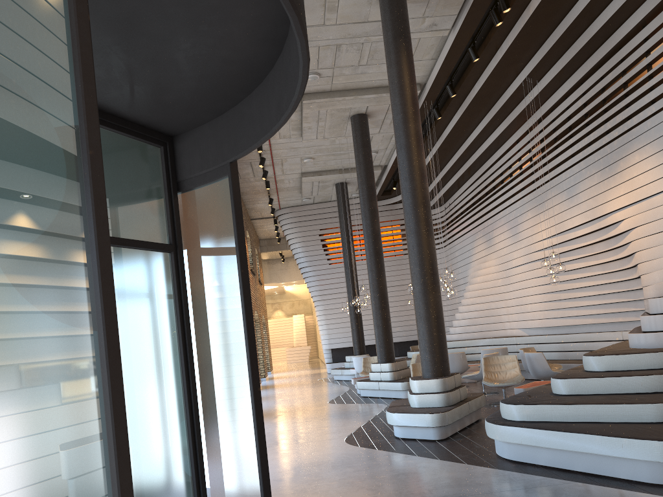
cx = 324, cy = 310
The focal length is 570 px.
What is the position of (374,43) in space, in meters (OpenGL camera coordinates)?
(0.82, 4.43, -9.46)

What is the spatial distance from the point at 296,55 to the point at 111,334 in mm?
1740

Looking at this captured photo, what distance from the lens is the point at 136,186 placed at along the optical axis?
3.22 metres

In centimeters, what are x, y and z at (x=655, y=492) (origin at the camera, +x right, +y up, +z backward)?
(245, -135, -423)

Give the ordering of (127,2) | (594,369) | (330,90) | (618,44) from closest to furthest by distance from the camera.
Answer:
1. (127,2)
2. (594,369)
3. (618,44)
4. (330,90)

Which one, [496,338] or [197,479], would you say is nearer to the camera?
[197,479]

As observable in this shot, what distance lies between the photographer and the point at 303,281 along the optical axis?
33621mm

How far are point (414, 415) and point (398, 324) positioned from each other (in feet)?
43.5

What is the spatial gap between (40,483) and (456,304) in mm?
18242

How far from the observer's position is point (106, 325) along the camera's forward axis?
95 centimetres

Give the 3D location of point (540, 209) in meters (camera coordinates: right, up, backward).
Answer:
(4.39, 2.06, -11.64)

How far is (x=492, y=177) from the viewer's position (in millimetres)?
14414

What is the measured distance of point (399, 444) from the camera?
6.95 metres

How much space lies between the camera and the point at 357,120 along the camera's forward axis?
12099 millimetres

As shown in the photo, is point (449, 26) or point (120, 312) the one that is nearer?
point (120, 312)

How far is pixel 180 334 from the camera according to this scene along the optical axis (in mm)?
3382

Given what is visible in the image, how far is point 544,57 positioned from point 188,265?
8.37 meters

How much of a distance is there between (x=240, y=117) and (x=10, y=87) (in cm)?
230

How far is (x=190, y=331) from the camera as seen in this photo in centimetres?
343

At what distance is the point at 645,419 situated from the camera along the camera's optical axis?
192 inches

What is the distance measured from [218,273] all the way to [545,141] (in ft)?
32.3

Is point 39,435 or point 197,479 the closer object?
point 39,435

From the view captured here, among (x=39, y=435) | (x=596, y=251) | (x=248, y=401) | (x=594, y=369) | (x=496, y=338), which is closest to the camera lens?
(x=39, y=435)
